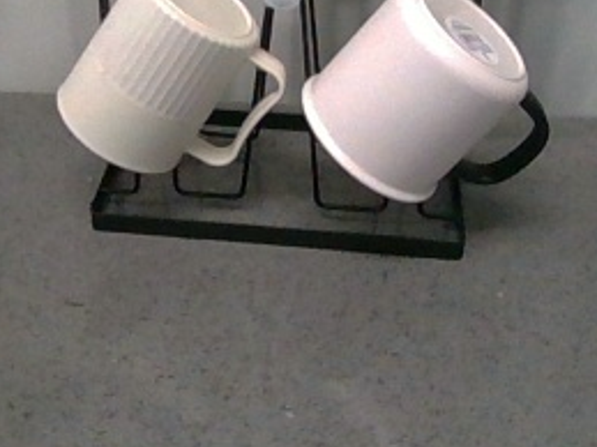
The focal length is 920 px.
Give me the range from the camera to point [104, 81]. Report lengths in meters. 0.484 m
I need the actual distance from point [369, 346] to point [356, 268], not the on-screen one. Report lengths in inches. 2.5 in
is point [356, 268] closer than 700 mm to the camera yes
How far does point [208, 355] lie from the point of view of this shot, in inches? 19.1 in
